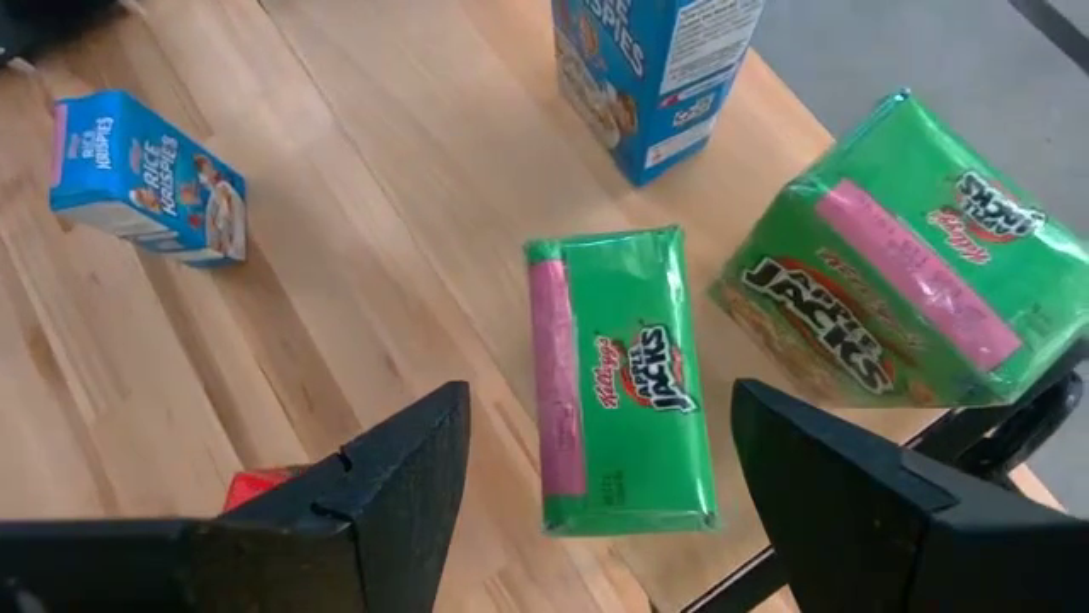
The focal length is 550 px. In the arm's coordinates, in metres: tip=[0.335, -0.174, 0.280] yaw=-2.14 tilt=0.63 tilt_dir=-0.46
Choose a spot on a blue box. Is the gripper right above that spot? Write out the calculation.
Blue box: at (142, 186)
Going straight down, the gripper lands at: (608, 408)
Gap right in the image ~ -0.279 m
Gap up in the image ~ 0.147 m
Image right, in the arm's axes = (cos(yaw), sin(yaw)) = (cos(-2.14), sin(-2.14)) = (-0.539, -0.842)
Image up, in the arm's axes = (-sin(yaw), cos(yaw)) = (0.842, -0.539)
Move = gap right * image right + gap up * image up = -0.279 * (-0.539, -0.842) + 0.147 * (0.842, -0.539) = (0.274, 0.156) m
Target = tip + move = (0.335, -0.174) + (0.274, 0.156) = (0.609, -0.018) m
Length of the move = sqrt(0.274**2 + 0.156**2) = 0.315 m
Lined up (within 0.02 m)? 0.315 >= 0.02, so no
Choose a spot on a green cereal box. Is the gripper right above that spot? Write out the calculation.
Green cereal box: at (902, 281)
Going straight down, the gripper lands at: (608, 408)
Gap right in the image ~ 0.070 m
Gap up in the image ~ 0.029 m
Image right, in the arm's axes = (cos(yaw), sin(yaw)) = (cos(-2.14), sin(-2.14)) = (-0.539, -0.842)
Image up, in the arm's axes = (-sin(yaw), cos(yaw)) = (0.842, -0.539)
Move = gap right * image right + gap up * image up = 0.070 * (-0.539, -0.842) + 0.029 * (0.842, -0.539) = (-0.013, -0.075) m
Target = tip + move = (0.335, -0.174) + (-0.013, -0.075) = (0.322, -0.249) m
Length of the move = sqrt((-0.013)**2 + (-0.075)**2) = 0.076 m
Lined up (within 0.02 m)? 0.076 >= 0.02, so no
